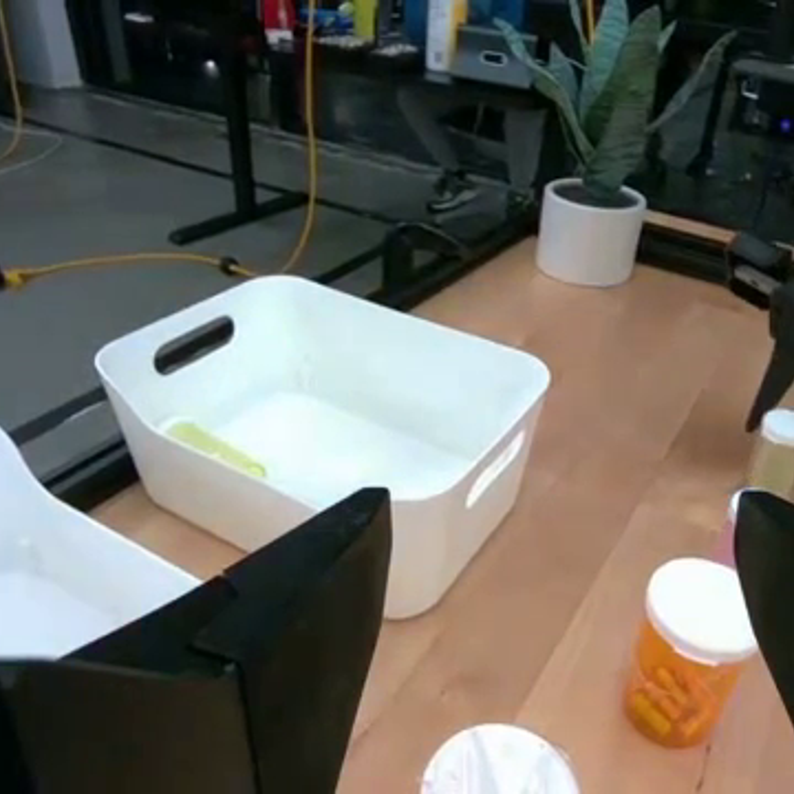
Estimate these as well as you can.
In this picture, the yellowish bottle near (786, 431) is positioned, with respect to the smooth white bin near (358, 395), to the right.
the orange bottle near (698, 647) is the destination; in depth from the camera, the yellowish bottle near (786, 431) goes closer
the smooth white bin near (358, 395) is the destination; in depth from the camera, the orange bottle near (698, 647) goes farther
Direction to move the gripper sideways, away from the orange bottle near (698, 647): left.
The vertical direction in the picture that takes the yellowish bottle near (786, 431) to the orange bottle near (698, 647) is down.
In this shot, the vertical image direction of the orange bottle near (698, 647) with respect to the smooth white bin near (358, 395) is down.
